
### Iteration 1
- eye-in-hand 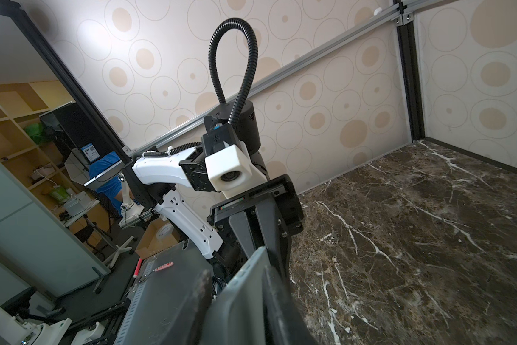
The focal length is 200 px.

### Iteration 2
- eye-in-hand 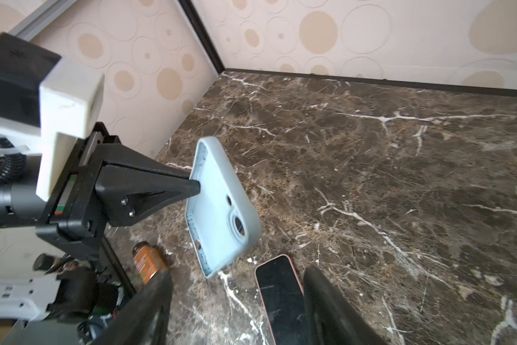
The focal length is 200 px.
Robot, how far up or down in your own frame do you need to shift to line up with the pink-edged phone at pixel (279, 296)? Moving 261 mm down aligns it.
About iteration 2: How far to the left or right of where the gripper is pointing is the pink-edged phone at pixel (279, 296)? It comes to 76 mm right.
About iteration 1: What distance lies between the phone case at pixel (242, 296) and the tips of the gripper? Distance is 24 mm.
